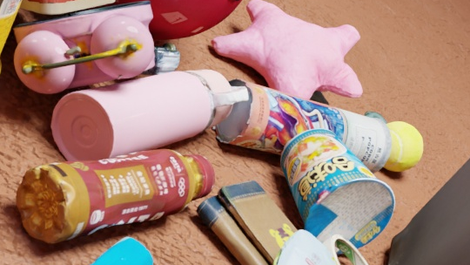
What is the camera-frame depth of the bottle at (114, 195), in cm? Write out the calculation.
Edge pixels: (17, 212), (210, 165)
Actual size across the line of sight ≈ 15.9 cm
Apparent size = √((210 − 17)² + (212 − 165)²) = 199 px
Focal length ≈ 800 px
Depth = focal length × actual size ÷ apparent size = 800 × 15.9 ÷ 199 = 63.9 cm
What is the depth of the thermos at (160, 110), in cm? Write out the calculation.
Edge pixels: (51, 133), (246, 92)
Actual size across the line of sight ≈ 18.3 cm
Apparent size = √((246 − 51)² + (133 − 92)²) = 199 px
Depth = focal length × actual size ÷ apparent size = 800 × 18.3 ÷ 199 = 73.6 cm
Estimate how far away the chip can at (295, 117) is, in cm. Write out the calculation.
Edge pixels: (228, 112), (390, 155)
Actual size across the line of sight ≈ 18.7 cm
Apparent size = √((390 − 228)² + (155 − 112)²) = 168 px
Depth = focal length × actual size ÷ apparent size = 800 × 18.7 ÷ 168 = 89.0 cm
